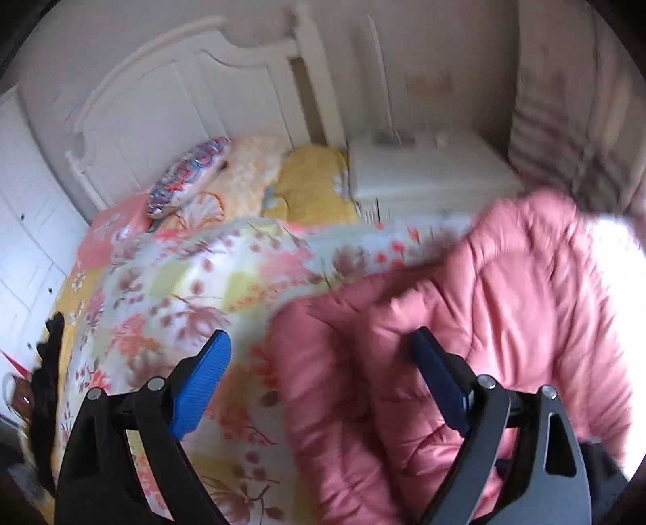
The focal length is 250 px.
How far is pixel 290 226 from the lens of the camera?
37.9 cm

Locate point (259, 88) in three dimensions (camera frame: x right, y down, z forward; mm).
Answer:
(-224, -646, 712)

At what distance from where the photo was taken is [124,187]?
3.486ft

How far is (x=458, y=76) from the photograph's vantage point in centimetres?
60.5

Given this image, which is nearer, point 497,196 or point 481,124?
point 497,196

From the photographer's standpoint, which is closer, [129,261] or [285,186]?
[129,261]

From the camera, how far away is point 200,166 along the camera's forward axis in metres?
0.683

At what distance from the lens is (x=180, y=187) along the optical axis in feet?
2.168

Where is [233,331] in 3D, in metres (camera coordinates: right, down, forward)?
(-0.105, 0.077, 0.279)

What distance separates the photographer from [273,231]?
35.9 centimetres

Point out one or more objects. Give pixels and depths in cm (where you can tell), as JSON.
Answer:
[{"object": "white headboard", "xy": [181, 101], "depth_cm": 72.8}, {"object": "flowered bed quilt", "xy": [181, 290], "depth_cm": 29.6}, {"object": "pink quilted puffer jacket", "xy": [504, 302]}, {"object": "white nightstand", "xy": [424, 174], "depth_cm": 64.2}, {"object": "striped curtain", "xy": [565, 121]}]

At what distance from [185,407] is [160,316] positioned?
267 millimetres

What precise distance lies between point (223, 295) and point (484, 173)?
74.8 cm

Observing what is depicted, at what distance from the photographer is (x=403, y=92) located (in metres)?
0.705

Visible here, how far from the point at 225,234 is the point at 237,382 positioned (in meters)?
0.212

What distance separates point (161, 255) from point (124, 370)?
19.3 centimetres

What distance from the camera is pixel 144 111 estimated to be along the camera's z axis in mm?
735

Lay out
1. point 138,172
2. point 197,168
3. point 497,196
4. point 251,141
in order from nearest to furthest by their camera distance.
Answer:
point 497,196, point 197,168, point 251,141, point 138,172
